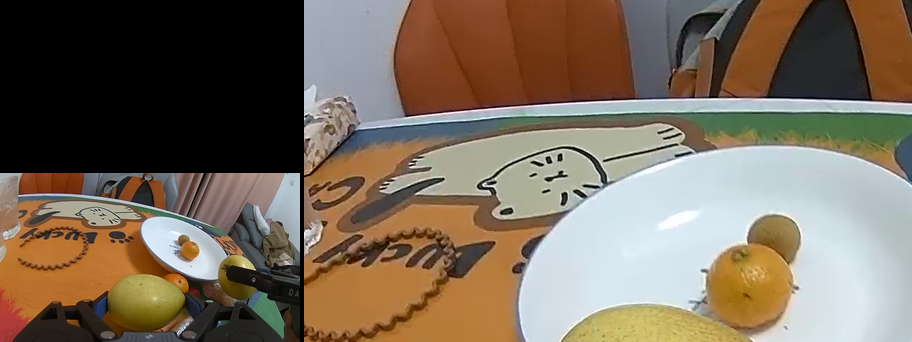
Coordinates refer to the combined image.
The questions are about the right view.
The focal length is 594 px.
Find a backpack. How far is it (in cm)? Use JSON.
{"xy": [820, 39], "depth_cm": 71.1}
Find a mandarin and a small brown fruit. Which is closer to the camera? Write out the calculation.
Mandarin: at (748, 285), depth ≈ 26.5 cm
Small brown fruit: at (772, 234), depth ≈ 30.1 cm
Depths: 26.5 < 30.1
Answer: mandarin
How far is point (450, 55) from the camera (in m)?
1.107
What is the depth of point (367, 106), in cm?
102.6
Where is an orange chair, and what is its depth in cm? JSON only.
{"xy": [510, 23], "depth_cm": 112.1}
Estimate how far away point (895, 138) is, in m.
0.422
